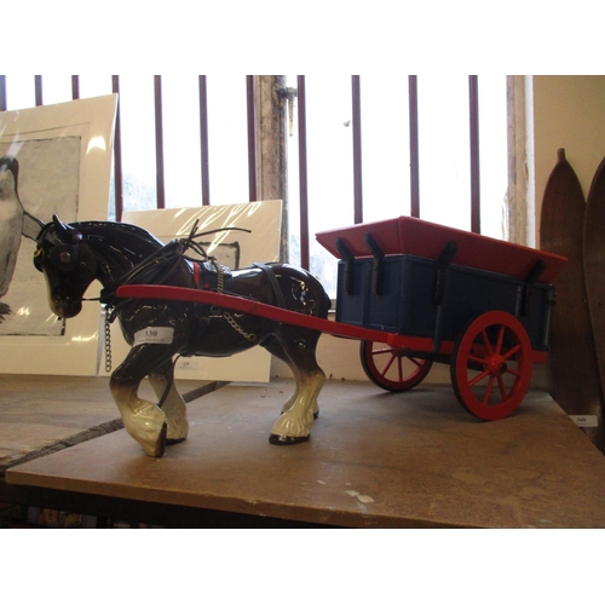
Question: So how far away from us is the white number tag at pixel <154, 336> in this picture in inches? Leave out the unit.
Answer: 22.3

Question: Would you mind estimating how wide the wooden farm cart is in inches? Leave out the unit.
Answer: 6.9

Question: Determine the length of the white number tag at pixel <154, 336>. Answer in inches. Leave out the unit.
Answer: 1.4

